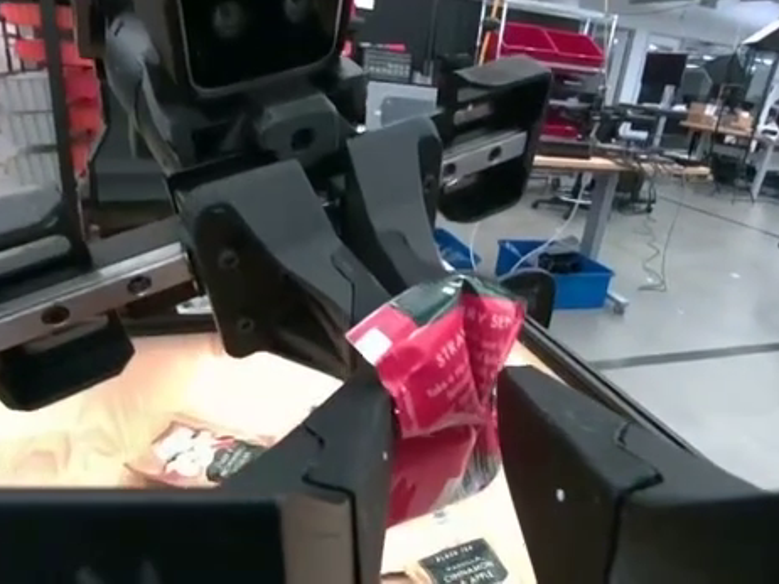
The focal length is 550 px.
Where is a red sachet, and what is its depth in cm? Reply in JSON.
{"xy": [435, 338], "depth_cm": 10.1}
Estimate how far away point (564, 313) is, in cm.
269.4
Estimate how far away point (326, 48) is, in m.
0.156
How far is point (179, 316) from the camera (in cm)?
49.6
